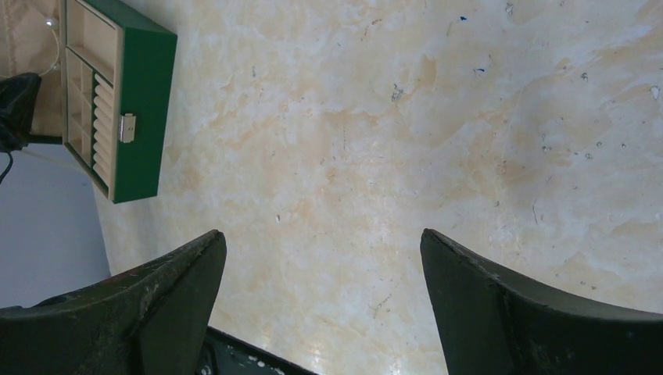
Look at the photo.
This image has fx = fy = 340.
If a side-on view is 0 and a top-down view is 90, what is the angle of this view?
51 deg
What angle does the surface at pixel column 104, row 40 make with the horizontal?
7 deg
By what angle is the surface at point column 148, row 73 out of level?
88 deg
